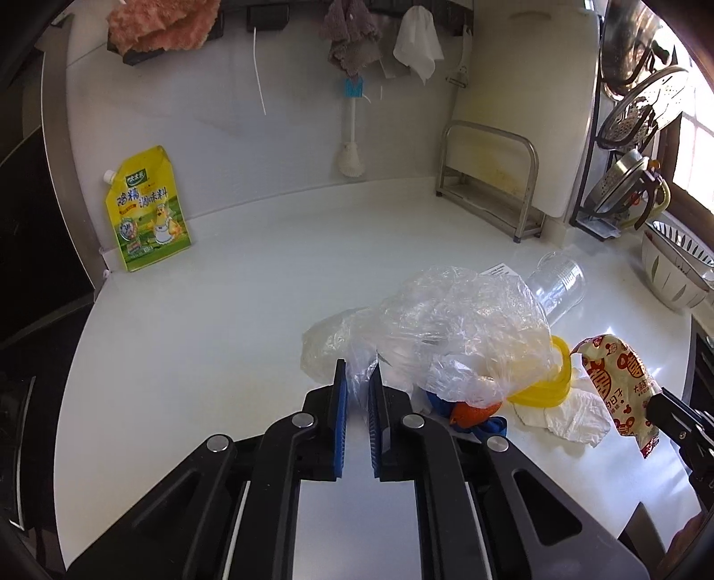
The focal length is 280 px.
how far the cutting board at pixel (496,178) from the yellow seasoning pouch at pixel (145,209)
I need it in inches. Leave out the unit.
22
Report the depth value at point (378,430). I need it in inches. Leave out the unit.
3
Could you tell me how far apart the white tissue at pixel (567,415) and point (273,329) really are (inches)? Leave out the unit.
11
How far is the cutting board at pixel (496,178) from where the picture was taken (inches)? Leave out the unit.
15
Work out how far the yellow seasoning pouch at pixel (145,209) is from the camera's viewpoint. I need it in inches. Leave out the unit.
12
